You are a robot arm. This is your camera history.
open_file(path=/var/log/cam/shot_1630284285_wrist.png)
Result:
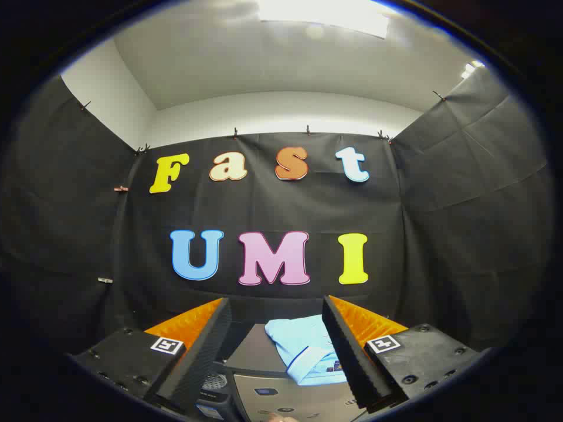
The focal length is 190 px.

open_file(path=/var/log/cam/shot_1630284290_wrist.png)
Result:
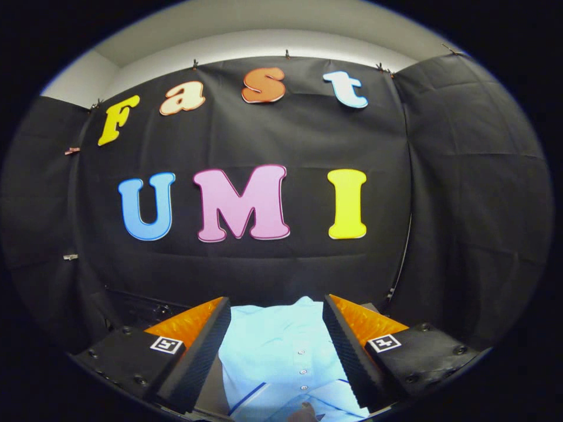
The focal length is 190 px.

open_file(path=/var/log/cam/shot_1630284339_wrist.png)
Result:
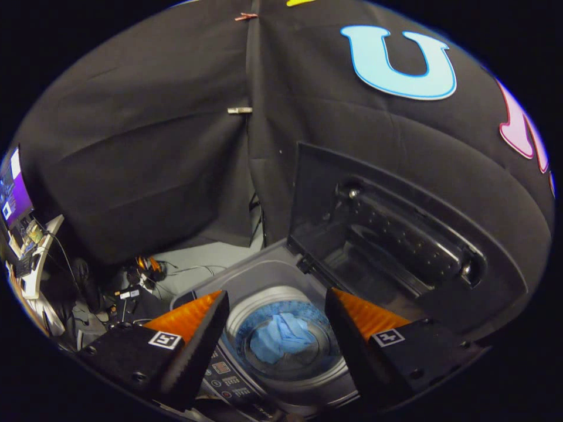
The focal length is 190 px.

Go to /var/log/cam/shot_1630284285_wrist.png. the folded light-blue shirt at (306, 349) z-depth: 0.344m
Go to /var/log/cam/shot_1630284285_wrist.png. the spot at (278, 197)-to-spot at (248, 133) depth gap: 0.290m
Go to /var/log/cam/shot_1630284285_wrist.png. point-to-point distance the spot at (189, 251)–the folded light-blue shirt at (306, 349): 0.800m
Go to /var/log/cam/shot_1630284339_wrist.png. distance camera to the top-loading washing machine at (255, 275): 0.316m
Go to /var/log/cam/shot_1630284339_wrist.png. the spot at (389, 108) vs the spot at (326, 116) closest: the spot at (389, 108)
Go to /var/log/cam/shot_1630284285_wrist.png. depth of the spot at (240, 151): 1.148m
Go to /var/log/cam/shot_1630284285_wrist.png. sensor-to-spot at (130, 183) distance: 1.092m
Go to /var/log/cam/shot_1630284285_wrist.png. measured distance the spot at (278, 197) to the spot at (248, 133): 0.680m
